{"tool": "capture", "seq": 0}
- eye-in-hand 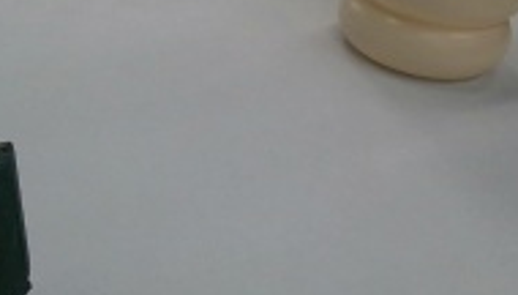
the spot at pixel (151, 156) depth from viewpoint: 251 millimetres
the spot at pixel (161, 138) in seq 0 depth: 263 millimetres
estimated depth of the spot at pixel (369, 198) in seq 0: 247 millimetres
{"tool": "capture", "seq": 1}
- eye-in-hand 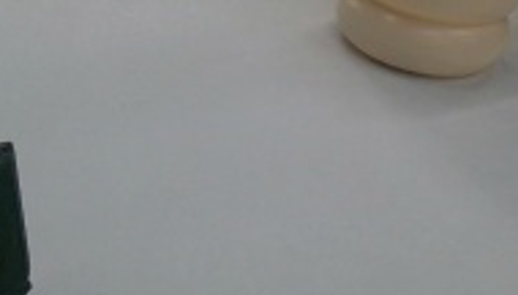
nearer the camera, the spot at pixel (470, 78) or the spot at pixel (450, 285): the spot at pixel (450, 285)
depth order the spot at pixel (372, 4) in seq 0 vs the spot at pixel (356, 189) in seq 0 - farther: the spot at pixel (372, 4) in seq 0
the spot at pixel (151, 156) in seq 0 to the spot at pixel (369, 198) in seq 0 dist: 93 millimetres
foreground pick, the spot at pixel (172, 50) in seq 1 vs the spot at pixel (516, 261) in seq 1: the spot at pixel (516, 261) in seq 1
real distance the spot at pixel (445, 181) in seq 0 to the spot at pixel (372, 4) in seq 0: 121 millimetres
